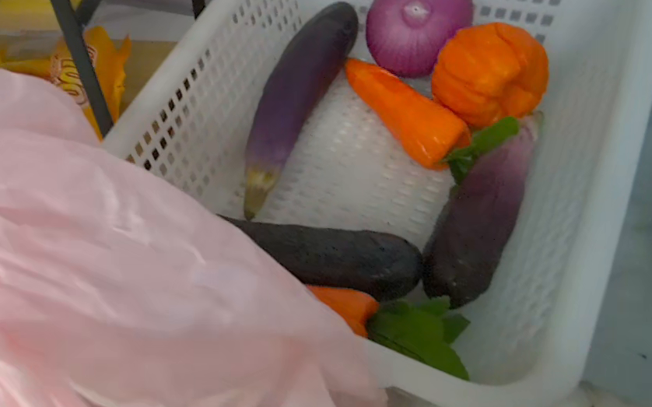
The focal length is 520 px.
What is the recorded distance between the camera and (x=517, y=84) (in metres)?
0.417

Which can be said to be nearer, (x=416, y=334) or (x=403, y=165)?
(x=416, y=334)

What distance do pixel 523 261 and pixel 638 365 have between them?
90mm

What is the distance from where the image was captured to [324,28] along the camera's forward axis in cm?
46.2

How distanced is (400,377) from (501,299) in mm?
115

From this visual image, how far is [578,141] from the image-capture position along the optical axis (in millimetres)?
361

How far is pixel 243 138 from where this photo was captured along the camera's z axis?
1.436ft

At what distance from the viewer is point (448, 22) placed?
0.434 metres

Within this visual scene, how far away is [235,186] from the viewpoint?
1.378ft

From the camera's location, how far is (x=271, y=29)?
0.456 m

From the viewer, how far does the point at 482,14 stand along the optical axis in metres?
0.476

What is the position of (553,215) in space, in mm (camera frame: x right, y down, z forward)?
(114, 8, 335)

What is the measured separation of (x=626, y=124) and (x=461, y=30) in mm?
144

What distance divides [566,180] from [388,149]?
131mm

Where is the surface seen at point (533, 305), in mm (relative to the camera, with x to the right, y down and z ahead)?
(92, 47, 292)

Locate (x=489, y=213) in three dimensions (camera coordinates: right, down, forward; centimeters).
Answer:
(9.0, 0.7, 36.2)

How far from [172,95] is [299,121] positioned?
0.109 meters

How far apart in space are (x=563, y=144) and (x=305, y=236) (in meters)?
0.163

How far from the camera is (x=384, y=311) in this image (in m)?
0.328
